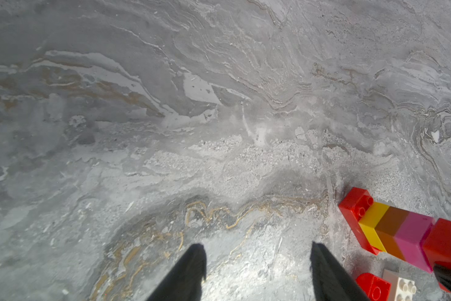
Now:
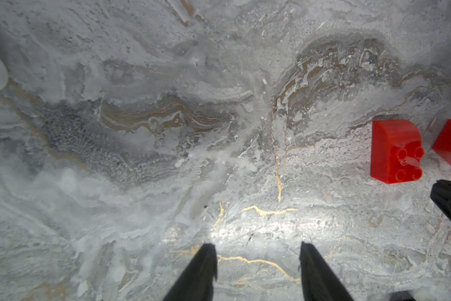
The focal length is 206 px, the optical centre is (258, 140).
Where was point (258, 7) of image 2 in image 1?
[40, 218]
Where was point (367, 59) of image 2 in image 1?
[193, 217]
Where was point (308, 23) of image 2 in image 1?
[112, 210]
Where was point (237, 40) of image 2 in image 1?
[14, 264]
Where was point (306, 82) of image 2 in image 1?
[123, 269]
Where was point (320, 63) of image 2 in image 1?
[137, 242]
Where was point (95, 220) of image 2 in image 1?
out of view
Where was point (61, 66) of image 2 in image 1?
out of view
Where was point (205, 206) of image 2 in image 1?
out of view
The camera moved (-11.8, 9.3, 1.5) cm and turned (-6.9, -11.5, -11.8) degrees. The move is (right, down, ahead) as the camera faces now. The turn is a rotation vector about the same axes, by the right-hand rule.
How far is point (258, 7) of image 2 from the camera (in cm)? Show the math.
Same point in image 1: (40, 218)
Lens distortion: small, but non-square pixels can throw off triangulation
Depth by eye ≈ 14.9 cm
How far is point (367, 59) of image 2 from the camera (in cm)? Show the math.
Same point in image 1: (193, 217)
Lens distortion: small, but non-square pixels can throw off triangulation
Depth by eye ≈ 17.1 cm
